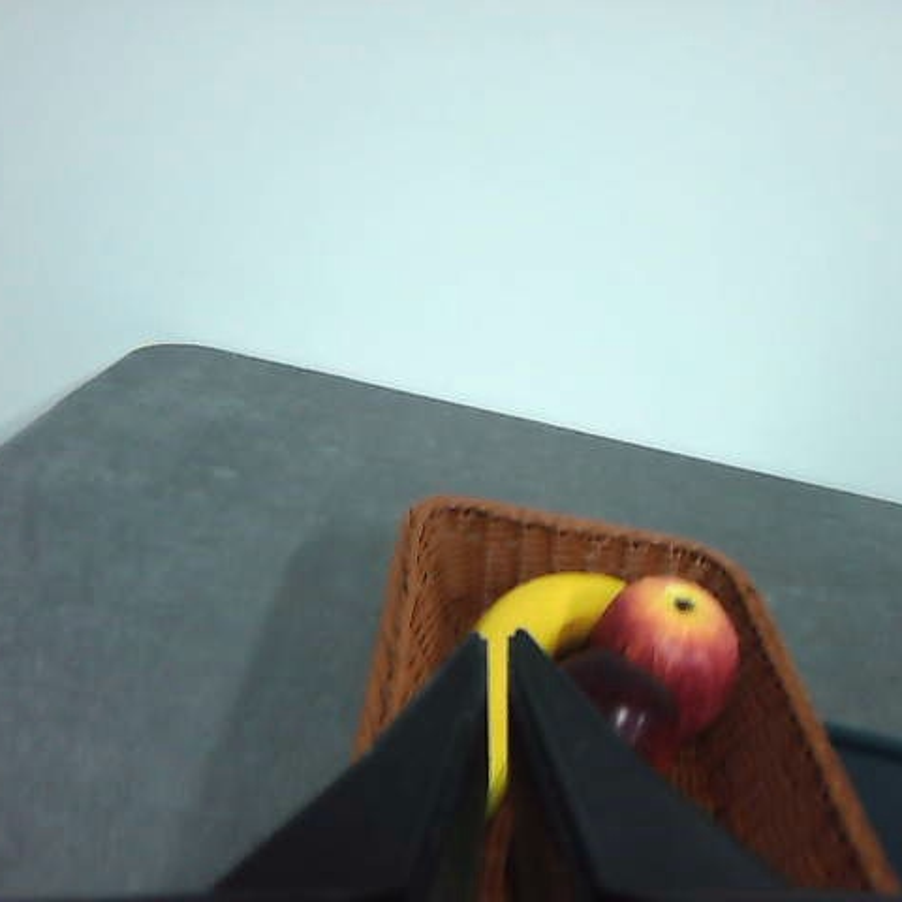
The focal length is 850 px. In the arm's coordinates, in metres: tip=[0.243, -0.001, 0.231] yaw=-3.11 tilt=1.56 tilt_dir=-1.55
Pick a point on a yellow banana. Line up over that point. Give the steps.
Yellow banana: pixel (544, 609)
Going straight down, the gripper lands: below the image
Error right in the image ≈ 0.054 m
Error up in the image ≈ 0.261 m
Image right, in the arm's axes = (cos(yaw), sin(yaw)) = (cos(-3.11), sin(-3.11)) = (-1.000, -0.032)
Image up, in the arm's axes = (-sin(yaw), cos(yaw)) = (0.032, -1.000)
Move = error right · image right + error up · image up = 0.054 · (-1.000, -0.032) + 0.261 · (0.032, -1.000) = (-0.046, -0.263) m
New position = tip + move = (0.243, -0.001) + (-0.046, -0.263) = (0.197, -0.264) m
Length of the move = √((-0.046)² + (-0.263)²) = 0.267 m
Lined up already (within 0.02 m)? 0.267 ≥ 0.02, so no
